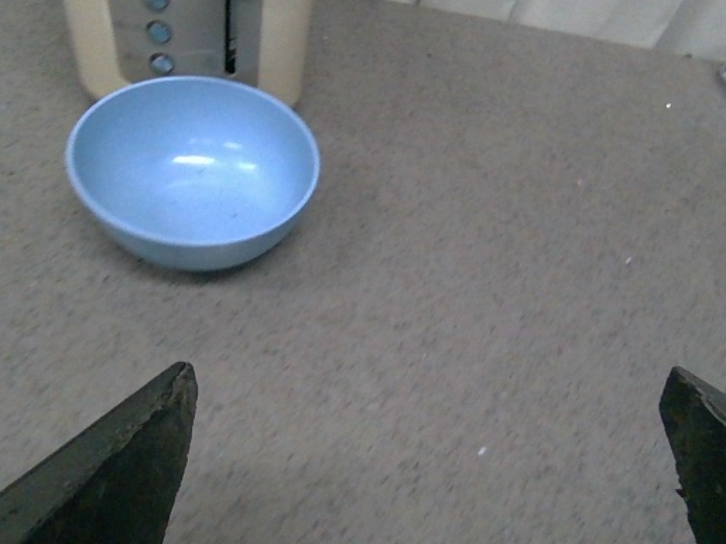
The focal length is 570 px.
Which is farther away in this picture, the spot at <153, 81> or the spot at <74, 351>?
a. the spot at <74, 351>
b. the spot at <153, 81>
b

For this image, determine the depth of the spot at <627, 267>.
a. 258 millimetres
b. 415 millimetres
b

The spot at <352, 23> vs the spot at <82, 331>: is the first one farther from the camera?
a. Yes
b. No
a

